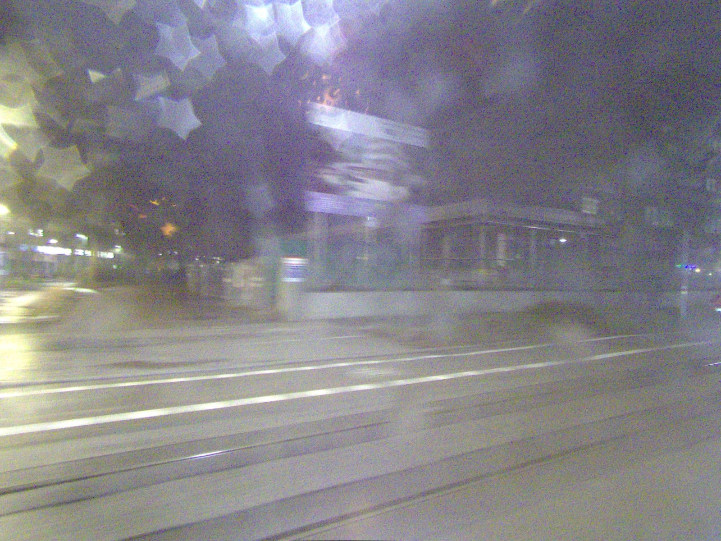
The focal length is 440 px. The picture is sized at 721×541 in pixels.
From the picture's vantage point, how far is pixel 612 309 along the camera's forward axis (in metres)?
15.4

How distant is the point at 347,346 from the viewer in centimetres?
958

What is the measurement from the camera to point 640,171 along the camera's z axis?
52.2ft

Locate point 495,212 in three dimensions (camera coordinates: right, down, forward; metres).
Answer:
(8.27, -3.44, 27.62)

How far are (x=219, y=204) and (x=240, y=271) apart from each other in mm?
23253

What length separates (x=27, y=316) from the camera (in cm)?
1078

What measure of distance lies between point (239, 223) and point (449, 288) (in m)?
28.1

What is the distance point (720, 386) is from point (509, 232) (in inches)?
1061

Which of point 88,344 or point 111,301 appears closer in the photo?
point 88,344

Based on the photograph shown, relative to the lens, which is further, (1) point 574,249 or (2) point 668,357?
(1) point 574,249

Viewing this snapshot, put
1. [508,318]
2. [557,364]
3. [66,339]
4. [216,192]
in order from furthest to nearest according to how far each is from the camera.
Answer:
[216,192], [508,318], [66,339], [557,364]

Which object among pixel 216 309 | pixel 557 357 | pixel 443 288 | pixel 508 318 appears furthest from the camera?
pixel 443 288

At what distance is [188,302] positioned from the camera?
18.3 m

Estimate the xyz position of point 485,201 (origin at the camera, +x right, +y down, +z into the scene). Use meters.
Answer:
(7.47, -3.95, 26.85)

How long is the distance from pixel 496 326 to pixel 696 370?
17.7 feet

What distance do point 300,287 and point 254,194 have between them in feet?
91.4

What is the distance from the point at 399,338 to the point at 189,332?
505cm

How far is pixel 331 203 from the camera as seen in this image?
590 inches

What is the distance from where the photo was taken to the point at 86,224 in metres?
34.1

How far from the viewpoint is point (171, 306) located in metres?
16.2

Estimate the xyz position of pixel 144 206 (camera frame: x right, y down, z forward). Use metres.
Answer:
(-19.22, -5.47, 38.95)

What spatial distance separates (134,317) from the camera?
40.8 ft

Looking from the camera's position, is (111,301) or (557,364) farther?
(111,301)
